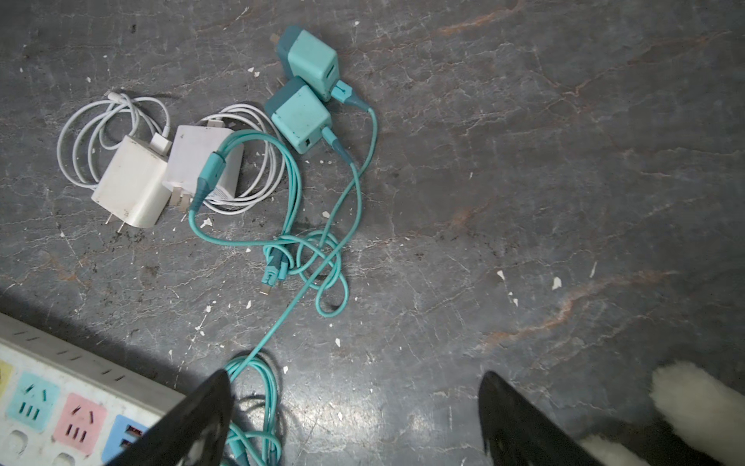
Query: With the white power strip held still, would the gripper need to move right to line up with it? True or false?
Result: false
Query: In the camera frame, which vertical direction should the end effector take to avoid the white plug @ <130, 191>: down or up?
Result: down
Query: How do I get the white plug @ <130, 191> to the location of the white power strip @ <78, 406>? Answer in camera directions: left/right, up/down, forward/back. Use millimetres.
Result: left 26 millimeters, then down 159 millimeters, then back 17 millimeters
